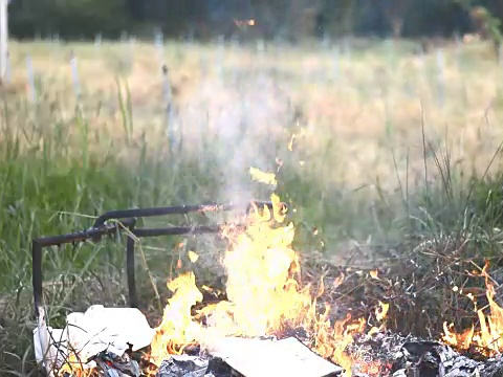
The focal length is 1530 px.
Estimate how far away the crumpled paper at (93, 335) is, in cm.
446.1
